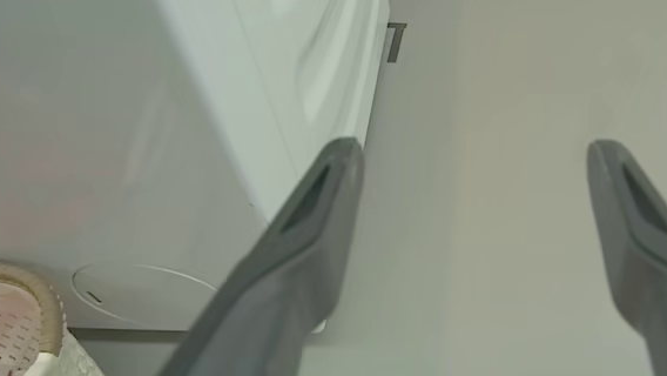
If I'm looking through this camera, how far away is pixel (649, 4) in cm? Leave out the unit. 69.0
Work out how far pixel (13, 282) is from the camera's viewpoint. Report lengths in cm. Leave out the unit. 40.8
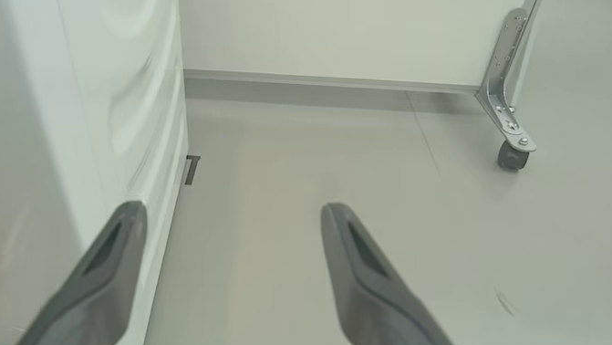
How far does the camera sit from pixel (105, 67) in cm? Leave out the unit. 31.8
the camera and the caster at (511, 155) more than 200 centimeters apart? No
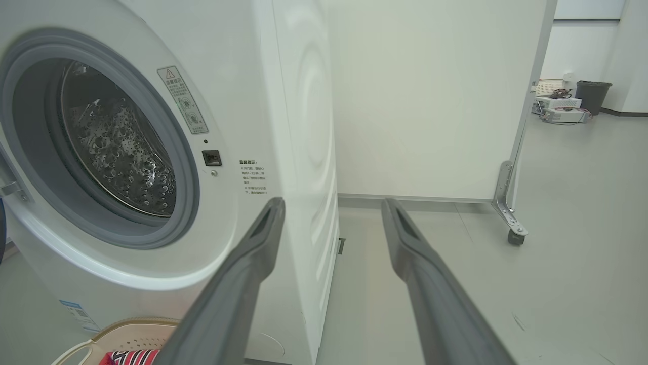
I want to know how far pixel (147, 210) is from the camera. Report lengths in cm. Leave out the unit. 47.7
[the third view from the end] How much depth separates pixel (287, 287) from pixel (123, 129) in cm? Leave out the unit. 21.7
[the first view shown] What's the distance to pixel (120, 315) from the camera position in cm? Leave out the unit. 47.8
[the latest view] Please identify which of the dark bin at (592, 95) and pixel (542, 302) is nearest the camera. pixel (542, 302)
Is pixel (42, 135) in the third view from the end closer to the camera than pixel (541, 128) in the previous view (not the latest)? Yes
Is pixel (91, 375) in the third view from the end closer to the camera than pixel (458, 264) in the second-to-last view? Yes
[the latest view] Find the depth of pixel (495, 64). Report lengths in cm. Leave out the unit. 69.8
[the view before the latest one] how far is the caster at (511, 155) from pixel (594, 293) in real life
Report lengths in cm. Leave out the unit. 26.3
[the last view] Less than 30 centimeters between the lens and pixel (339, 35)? No
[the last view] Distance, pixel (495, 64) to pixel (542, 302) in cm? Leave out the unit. 64.7
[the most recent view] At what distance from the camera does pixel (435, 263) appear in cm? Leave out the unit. 7.3
